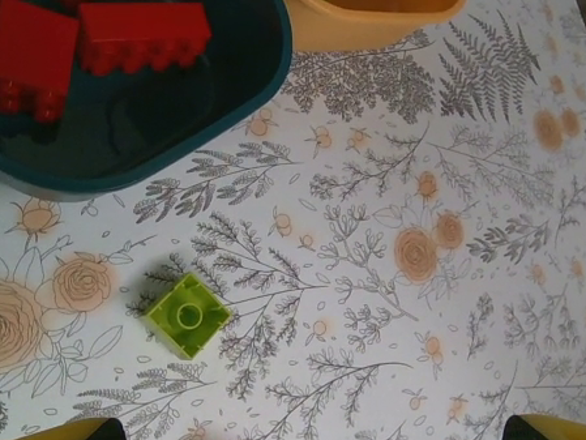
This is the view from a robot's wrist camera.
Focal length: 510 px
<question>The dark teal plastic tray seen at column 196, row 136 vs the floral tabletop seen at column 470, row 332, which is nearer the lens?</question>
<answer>The dark teal plastic tray</answer>
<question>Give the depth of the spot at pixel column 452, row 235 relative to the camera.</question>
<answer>0.383 m</answer>
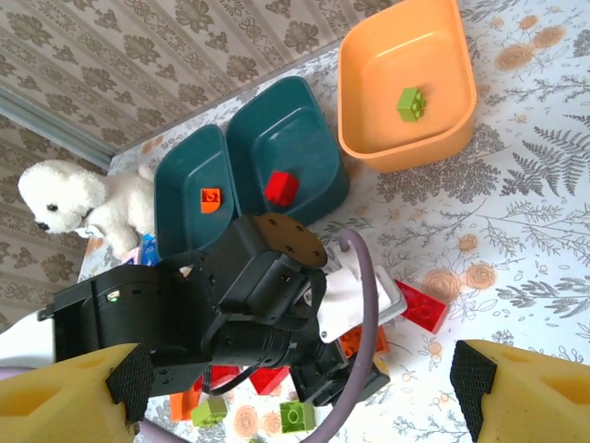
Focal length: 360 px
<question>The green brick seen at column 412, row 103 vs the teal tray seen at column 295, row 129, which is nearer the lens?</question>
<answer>The green brick</answer>
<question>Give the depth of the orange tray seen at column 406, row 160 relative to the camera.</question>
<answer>0.430 m</answer>
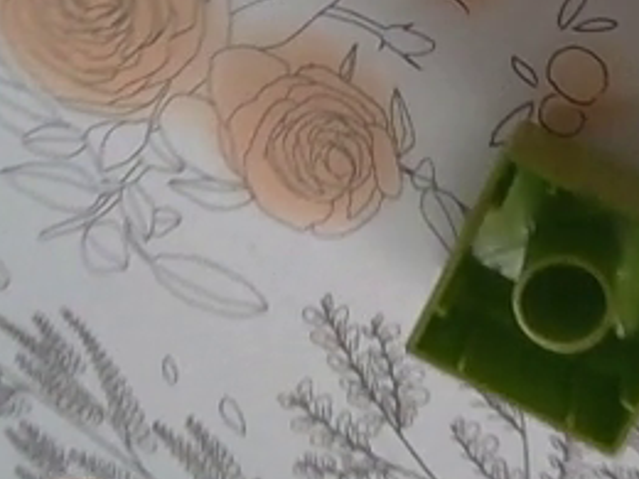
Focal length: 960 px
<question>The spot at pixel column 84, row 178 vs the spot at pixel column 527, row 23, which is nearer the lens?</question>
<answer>The spot at pixel column 527, row 23</answer>
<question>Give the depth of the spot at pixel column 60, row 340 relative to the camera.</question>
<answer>0.176 m</answer>
